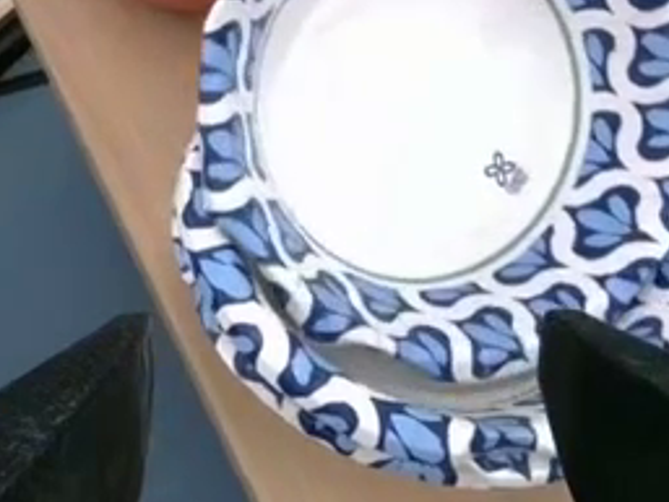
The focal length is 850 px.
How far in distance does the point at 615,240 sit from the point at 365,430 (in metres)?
0.119

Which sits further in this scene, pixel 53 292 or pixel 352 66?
pixel 53 292

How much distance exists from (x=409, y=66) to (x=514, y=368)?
0.108 metres

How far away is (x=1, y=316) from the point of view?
1.434 ft

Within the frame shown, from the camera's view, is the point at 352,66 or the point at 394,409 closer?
the point at 394,409

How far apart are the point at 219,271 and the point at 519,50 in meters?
0.138

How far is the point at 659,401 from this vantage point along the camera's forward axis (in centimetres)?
8.1

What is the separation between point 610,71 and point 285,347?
15.1 cm

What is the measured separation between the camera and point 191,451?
42.7 centimetres

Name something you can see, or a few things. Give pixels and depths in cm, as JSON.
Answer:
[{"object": "top patterned bowl", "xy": [420, 66], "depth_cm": 29.7}, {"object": "shelf", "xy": [126, 66], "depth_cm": 35.2}]

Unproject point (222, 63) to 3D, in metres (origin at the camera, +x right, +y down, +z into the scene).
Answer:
(-0.033, -0.055, 0.243)

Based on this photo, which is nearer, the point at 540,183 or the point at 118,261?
the point at 540,183

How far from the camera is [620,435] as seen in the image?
89 millimetres

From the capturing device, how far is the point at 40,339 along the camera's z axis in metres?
0.436

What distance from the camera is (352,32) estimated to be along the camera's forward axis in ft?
0.937

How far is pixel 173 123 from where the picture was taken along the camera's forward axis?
1.129 feet

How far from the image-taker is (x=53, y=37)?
1.155 ft

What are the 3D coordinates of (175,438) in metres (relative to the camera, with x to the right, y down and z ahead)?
(-0.082, 0.095, 0.428)
